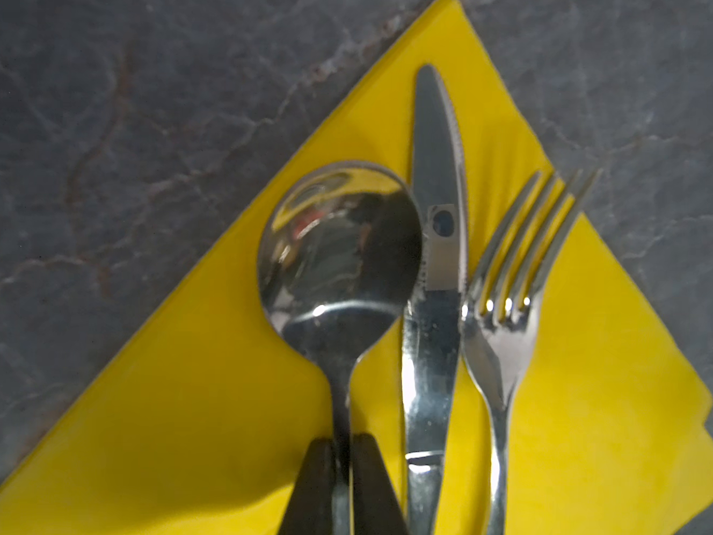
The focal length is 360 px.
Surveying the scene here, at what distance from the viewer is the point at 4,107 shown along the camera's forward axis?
0.059m

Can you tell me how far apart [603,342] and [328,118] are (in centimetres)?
9.9

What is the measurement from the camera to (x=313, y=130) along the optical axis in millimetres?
74

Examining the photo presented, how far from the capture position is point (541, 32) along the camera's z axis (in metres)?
0.082

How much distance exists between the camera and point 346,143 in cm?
7.5

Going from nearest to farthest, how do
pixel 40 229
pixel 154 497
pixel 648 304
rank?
1. pixel 40 229
2. pixel 154 497
3. pixel 648 304

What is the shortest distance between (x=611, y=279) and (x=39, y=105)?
0.457 feet

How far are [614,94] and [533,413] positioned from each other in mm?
83

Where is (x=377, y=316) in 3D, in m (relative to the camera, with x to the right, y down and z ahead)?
(0.004, 0.010, 0.080)

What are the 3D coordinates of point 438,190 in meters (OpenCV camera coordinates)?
(0.018, -0.016, 0.082)

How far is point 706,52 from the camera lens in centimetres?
9.5

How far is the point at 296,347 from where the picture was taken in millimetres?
80

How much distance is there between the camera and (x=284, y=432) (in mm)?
91

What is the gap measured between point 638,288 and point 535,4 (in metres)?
0.081

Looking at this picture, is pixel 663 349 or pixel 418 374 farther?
pixel 663 349

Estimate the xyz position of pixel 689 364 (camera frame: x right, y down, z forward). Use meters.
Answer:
(0.109, 0.030, 0.128)

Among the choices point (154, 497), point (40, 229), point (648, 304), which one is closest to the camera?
point (40, 229)

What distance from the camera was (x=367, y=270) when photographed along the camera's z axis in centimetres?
7.7

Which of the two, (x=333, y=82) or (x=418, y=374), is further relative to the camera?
(x=418, y=374)

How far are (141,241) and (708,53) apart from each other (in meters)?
0.143

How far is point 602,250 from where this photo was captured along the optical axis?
0.338 feet

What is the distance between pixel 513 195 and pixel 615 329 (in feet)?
0.177
